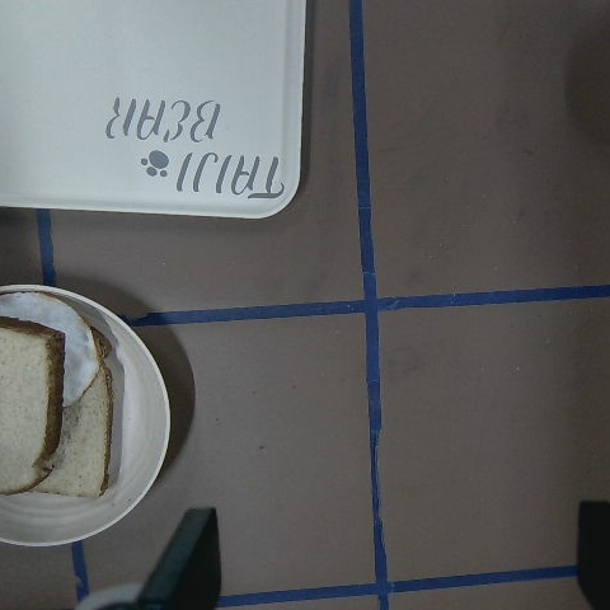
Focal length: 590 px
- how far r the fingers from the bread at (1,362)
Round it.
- 36 centimeters
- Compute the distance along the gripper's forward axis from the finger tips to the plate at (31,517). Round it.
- 28 centimeters
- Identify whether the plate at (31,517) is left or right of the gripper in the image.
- left
